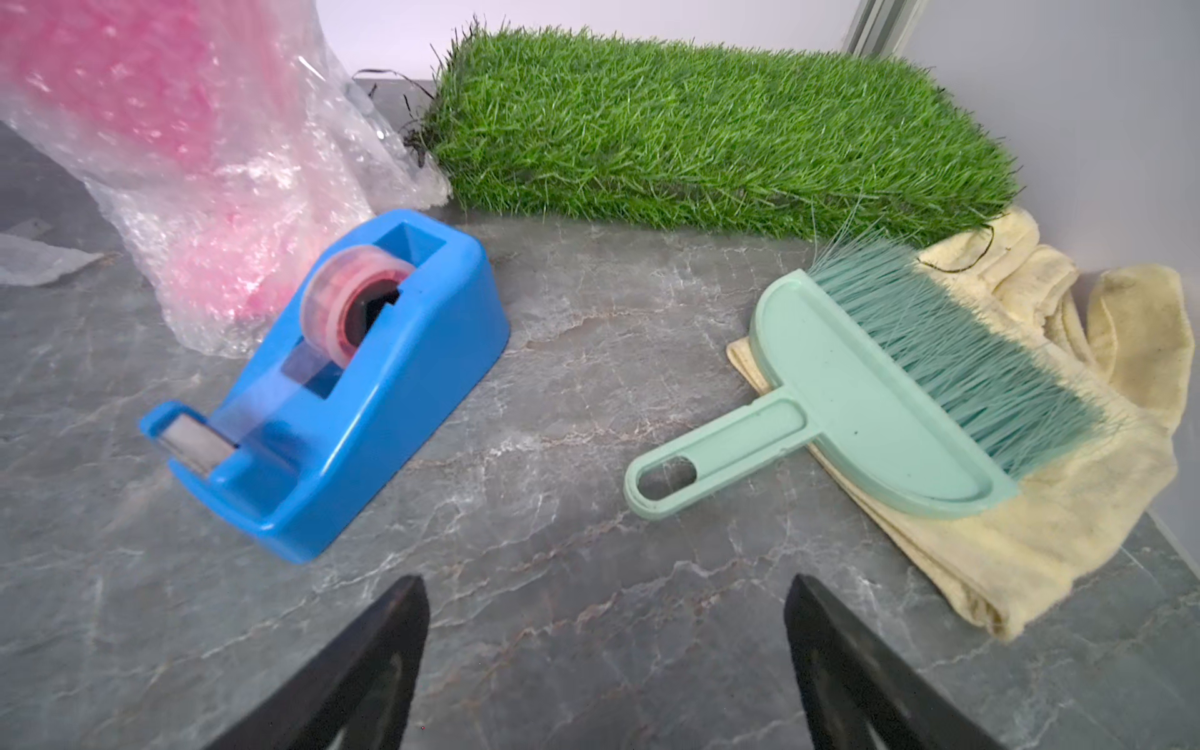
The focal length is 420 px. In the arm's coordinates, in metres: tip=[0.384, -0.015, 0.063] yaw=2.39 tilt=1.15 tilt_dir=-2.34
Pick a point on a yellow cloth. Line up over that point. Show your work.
Yellow cloth: at (1070, 485)
Where the gripper would land: (599, 642)
Offset right in the image ≈ 0.182 m
Offset up in the image ≈ 0.050 m
Image right, in the arm's axes = (cos(yaw), sin(yaw)) = (cos(2.39), sin(2.39)) = (-0.731, 0.683)
Image up, in the arm's axes = (-sin(yaw), cos(yaw)) = (-0.683, -0.731)
Move = offset right × image right + offset up × image up = 0.182 × (-0.731, 0.683) + 0.050 × (-0.683, -0.731) = (-0.167, 0.088) m
Target = tip + move = (0.384, -0.015) + (-0.167, 0.088) = (0.217, 0.073) m
Length of the move = √((-0.167)² + 0.088²) = 0.189 m
Lined up already (within 0.02 m)? 0.189 ≥ 0.02, so no
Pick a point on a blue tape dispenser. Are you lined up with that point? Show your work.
Blue tape dispenser: at (339, 382)
Where the gripper would land: (599, 642)
Offset right in the image ≈ -0.088 m
Offset up in the image ≈ 0.060 m
Image right, in the arm's axes = (cos(yaw), sin(yaw)) = (cos(2.39), sin(2.39)) = (-0.731, 0.683)
Image up, in the arm's axes = (-sin(yaw), cos(yaw)) = (-0.683, -0.731)
Move = offset right × image right + offset up × image up = -0.088 × (-0.731, 0.683) + 0.060 × (-0.683, -0.731) = (0.023, -0.104) m
Target = tip + move = (0.384, -0.015) + (0.023, -0.104) = (0.407, -0.119) m
Length of the move = √(0.023² + (-0.104)²) = 0.107 m
Lined up (within 0.02 m)? 0.107 ≥ 0.02, so no
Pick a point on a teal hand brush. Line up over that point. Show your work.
Teal hand brush: at (876, 389)
Where the gripper would land: (599, 642)
Offset right in the image ≈ 0.116 m
Offset up in the image ≈ 0.085 m
Image right, in the arm's axes = (cos(yaw), sin(yaw)) = (cos(2.39), sin(2.39)) = (-0.731, 0.683)
Image up, in the arm's axes = (-sin(yaw), cos(yaw)) = (-0.683, -0.731)
Move = offset right × image right + offset up × image up = 0.116 × (-0.731, 0.683) + 0.085 × (-0.683, -0.731) = (-0.143, 0.017) m
Target = tip + move = (0.384, -0.015) + (-0.143, 0.017) = (0.241, 0.002) m
Length of the move = √((-0.143)² + 0.017²) = 0.144 m
Lined up already (within 0.02 m)? 0.144 ≥ 0.02, so no
